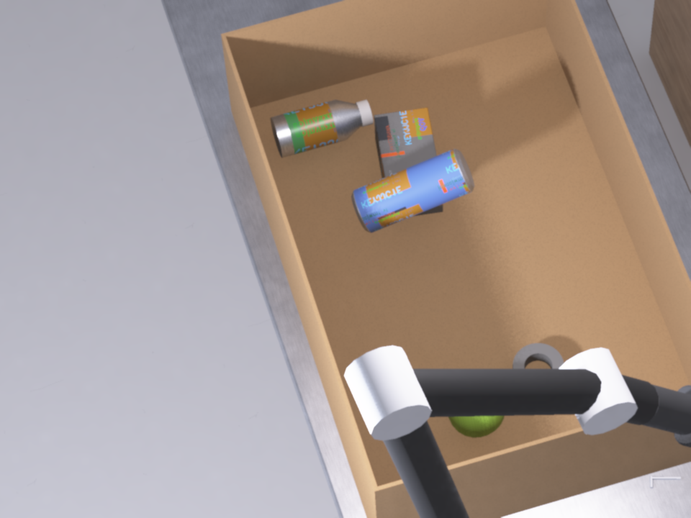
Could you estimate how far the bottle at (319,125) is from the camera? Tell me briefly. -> The camera is 3.35 m from the bottle at (319,125).
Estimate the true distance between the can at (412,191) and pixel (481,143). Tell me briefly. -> Best guess: 0.18 m.
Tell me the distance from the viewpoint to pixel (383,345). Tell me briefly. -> I'd estimate 3.26 m.
